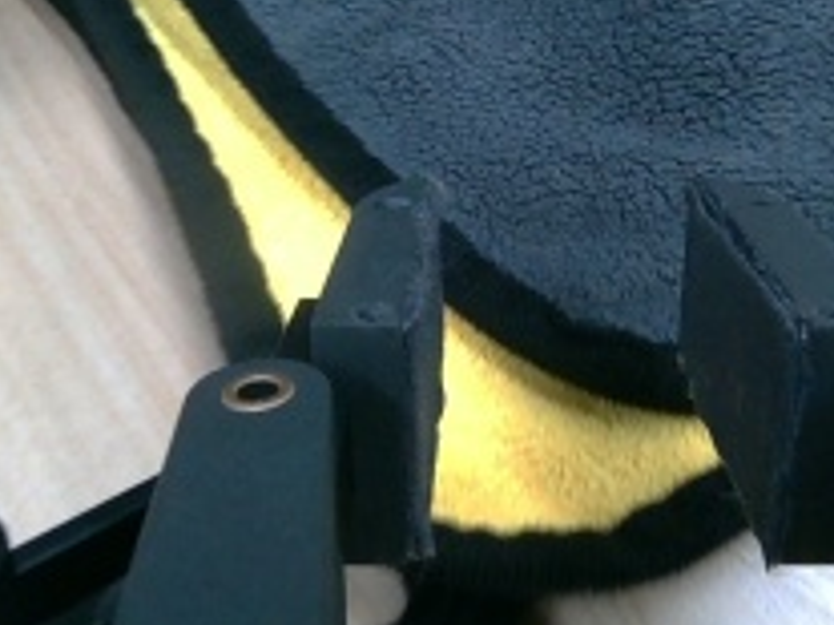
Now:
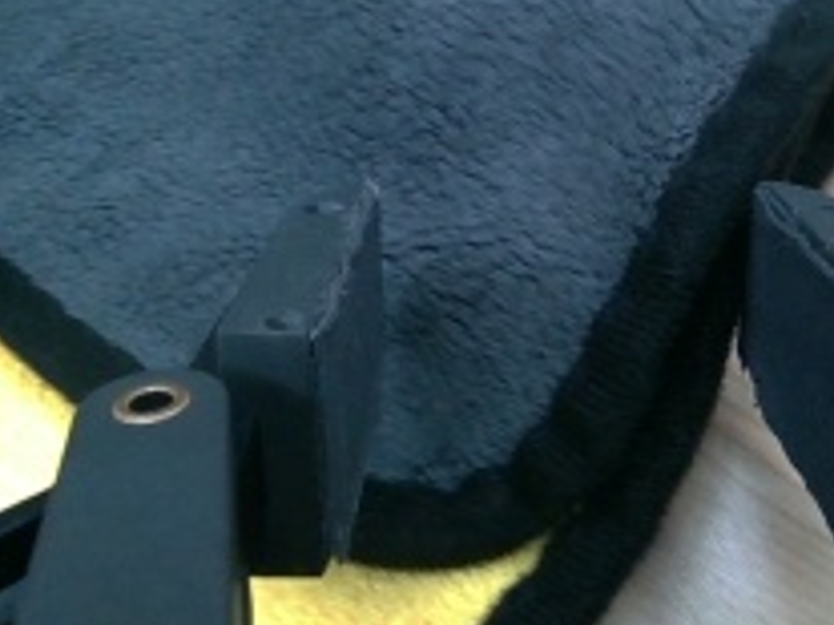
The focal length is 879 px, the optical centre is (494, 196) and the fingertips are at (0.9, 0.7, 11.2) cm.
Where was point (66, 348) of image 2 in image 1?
[364, 177]
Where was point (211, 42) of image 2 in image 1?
out of view
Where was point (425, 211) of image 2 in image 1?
[704, 140]
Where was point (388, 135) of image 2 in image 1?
[679, 67]
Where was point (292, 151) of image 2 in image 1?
[578, 58]
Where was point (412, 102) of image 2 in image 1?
[705, 45]
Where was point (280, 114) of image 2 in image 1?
[569, 23]
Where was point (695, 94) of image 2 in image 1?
out of view
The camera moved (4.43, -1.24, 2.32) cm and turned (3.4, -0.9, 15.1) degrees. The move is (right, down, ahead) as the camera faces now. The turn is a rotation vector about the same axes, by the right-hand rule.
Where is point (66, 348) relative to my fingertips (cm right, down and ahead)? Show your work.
Match in image 1: (364, 177)
Lens distortion: small
Corrected for the turn = (364, 177) rotated by (-3.4, 0.9, -15.1) degrees = (384, 261)
Shift in x = 384 - 66 = 318 px
Pixels from centre = 384 - 494 = -110 px
Depth = (focal length * move right - pixels from centre * move ahead) / shift = (879 * 4.43 - (-110) * 2.32) / 318 = (3893.97 - (-255.2)) / 318 = 4149.17 / 318 = 13.0 cm
Right of the camera = (x - centre x) * depth / focal length = (66 - 494) * 13.0 / 879 = -6.3 cm
Down from the camera = (y - centre y) * depth / focal length = (348 - 196) * 13.0 / 879 = 2.2 cm
From the fingertips = (right, down, depth) - fingertips = (-6.3, 2.2, 13.0) - (0.9, 0.7, 11.2) = (-7.2, 1.5, 1.8) cm
Would the fingertips close on that exact spot? no
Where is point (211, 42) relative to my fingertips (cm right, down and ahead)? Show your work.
Match in image 1: out of view, so can't triangulate
Estimated depth: about 15.9 cm
Right of the camera = (x - centre x) * depth / focal length = (211 - 494) * 15.9 / 879 = -5.1 cm
Down from the camera = (y - centre y) * depth / focal length = (42 - 196) * 15.9 / 879 = -2.8 cm
From the fingertips = (right, down, depth) - fingertips = (-5.1, -2.8, 15.9) - (0.9, 0.7, 11.2) = (-6.0, -3.5, 4.7) cm
Would the fingertips close on that exact spot? no
